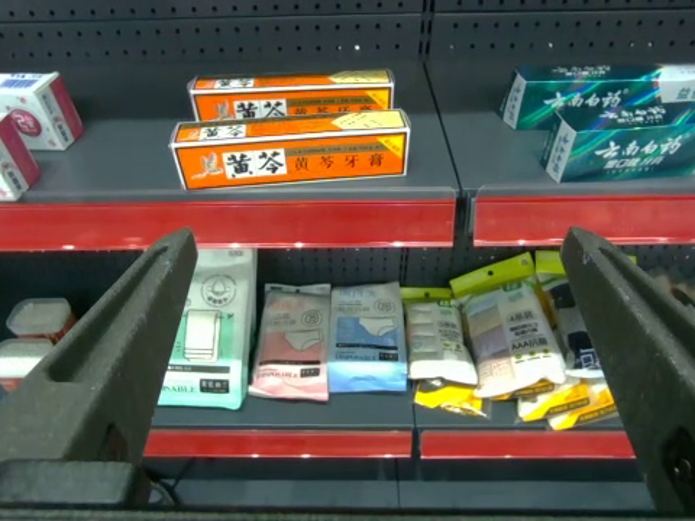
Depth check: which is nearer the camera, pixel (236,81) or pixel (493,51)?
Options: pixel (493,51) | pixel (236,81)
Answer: pixel (236,81)
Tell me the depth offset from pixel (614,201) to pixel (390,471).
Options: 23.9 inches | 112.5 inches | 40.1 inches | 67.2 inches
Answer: 23.9 inches
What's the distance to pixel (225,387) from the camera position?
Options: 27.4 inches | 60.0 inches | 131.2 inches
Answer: 27.4 inches
